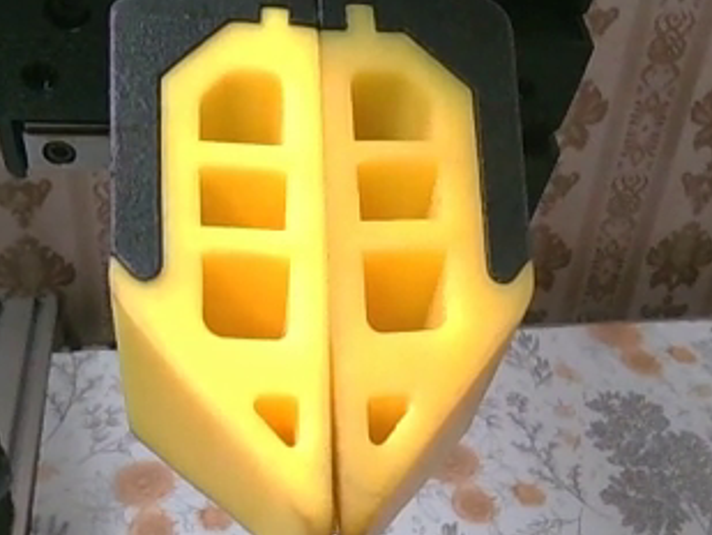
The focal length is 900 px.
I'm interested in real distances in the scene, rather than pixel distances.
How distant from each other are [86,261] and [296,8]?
634mm

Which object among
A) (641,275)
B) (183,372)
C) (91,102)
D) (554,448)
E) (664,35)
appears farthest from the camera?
(641,275)

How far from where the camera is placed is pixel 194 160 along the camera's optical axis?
107 mm

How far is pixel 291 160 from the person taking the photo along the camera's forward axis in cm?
10.9

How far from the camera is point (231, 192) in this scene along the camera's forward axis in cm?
10.9

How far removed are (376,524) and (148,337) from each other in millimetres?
33

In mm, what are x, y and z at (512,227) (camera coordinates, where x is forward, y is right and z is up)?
(111, 19, 5)

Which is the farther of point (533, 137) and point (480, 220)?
point (533, 137)

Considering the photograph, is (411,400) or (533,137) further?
(533,137)

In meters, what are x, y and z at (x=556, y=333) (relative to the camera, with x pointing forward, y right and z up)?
(0.738, 0.163, -0.055)

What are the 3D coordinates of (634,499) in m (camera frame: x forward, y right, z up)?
(0.584, 0.182, -0.152)

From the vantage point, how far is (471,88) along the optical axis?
0.116 metres

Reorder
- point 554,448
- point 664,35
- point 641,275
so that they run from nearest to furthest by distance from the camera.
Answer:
point 554,448 → point 664,35 → point 641,275

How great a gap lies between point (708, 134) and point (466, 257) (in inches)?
28.40

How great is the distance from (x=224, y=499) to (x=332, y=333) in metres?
0.026

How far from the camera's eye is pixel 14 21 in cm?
13.3

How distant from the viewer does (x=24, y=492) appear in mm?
545

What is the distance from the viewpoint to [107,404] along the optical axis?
622 mm

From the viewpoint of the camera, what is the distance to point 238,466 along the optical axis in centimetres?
10.0

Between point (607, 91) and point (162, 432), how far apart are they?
670 millimetres

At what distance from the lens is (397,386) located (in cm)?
10.2

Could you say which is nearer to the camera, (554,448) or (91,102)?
(91,102)
